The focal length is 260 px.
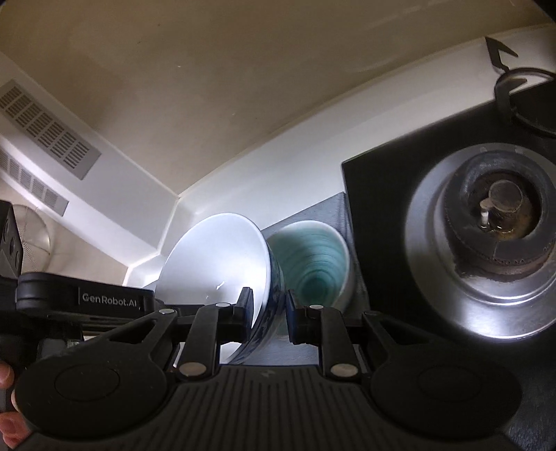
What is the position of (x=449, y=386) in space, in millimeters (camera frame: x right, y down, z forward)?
(42, 37, 41)

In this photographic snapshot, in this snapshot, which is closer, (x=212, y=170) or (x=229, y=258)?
(x=229, y=258)

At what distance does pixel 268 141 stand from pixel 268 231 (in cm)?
16.9

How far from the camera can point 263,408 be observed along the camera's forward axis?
4.4 centimetres

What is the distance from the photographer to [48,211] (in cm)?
40.4

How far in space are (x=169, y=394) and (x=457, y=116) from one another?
392 millimetres

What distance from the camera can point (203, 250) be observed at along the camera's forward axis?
202 mm

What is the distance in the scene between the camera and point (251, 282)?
19.4cm

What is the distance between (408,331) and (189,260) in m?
0.172

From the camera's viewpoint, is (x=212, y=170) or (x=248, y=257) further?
(x=212, y=170)

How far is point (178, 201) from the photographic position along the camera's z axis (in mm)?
566

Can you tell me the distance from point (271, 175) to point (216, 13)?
30.0cm

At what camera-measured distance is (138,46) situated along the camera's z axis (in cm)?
29.0

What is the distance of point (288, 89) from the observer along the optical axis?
0.359m

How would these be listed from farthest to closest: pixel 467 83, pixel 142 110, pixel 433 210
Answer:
pixel 142 110 > pixel 467 83 > pixel 433 210

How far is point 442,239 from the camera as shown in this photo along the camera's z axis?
0.197 metres

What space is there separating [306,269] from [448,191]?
17.2 centimetres

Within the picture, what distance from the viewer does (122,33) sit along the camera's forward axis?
265 millimetres

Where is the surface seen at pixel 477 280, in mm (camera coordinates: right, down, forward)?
(167, 40, 155)

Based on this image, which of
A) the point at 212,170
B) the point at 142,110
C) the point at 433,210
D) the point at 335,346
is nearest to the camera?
the point at 335,346

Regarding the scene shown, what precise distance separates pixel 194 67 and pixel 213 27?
7.5 cm

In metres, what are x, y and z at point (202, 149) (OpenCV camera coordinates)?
(-0.130, -0.157, 0.465)

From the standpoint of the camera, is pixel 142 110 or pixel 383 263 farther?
pixel 142 110
